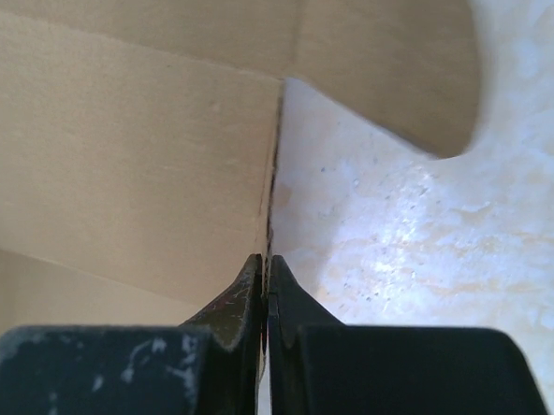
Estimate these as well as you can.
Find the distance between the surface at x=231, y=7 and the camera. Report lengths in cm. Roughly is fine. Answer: Roughly 24 centimeters
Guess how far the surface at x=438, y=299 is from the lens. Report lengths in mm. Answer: Roughly 282 millimeters
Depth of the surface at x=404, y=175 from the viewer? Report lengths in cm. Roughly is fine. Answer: Roughly 27 centimeters
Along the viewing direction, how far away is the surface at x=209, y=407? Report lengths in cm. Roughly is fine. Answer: Roughly 4 centimeters
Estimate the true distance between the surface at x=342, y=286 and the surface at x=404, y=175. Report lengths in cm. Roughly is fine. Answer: Roughly 10 centimeters
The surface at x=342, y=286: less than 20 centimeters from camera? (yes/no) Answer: No
